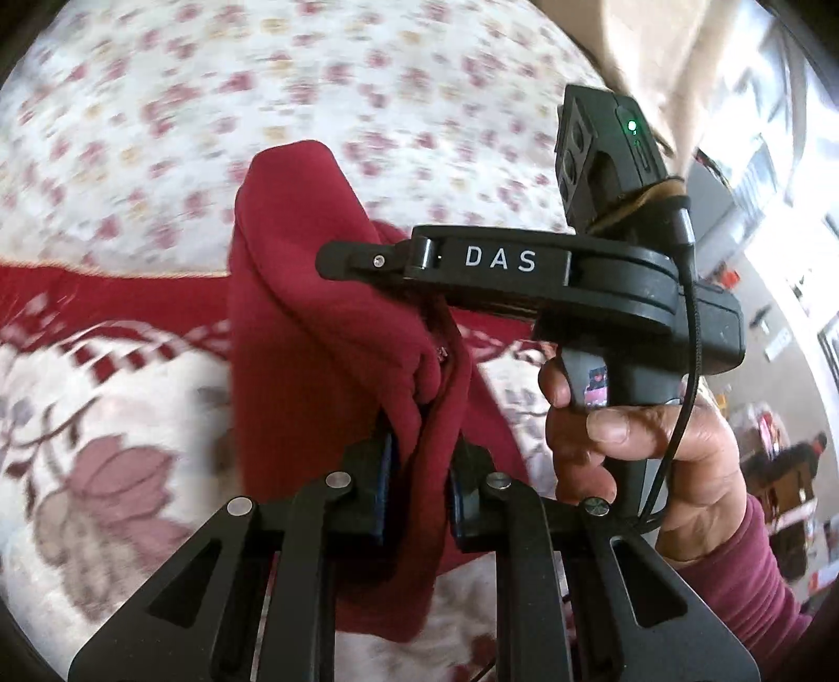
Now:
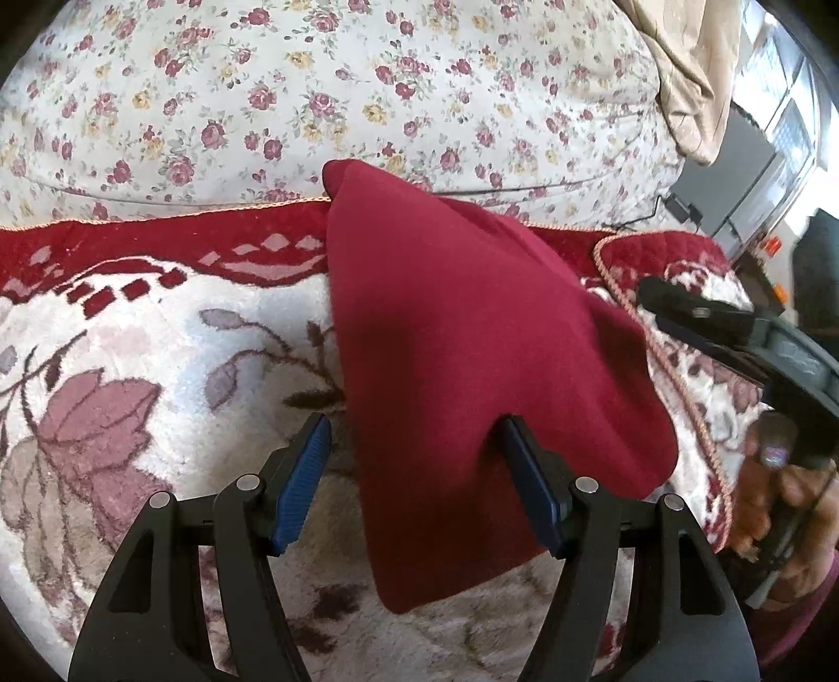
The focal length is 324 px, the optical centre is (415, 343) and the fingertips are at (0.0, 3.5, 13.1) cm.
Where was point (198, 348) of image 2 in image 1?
[198, 422]
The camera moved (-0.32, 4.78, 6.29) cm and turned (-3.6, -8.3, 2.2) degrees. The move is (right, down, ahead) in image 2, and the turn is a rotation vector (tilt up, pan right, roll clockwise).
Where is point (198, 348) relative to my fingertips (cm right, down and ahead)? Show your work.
In image 1: (198, 422)
Lens distortion: too large to triangulate
Estimated depth ≈ 15.4 cm
Right of the camera ≈ -12.3 cm
Down from the camera ≈ 0.2 cm
From the fingertips = (right, down, depth) - fingertips = (-12.3, 0.2, 15.4) - (0.0, 3.5, 13.1) = (-12.3, -3.3, 2.3) cm
Between the fingers? no
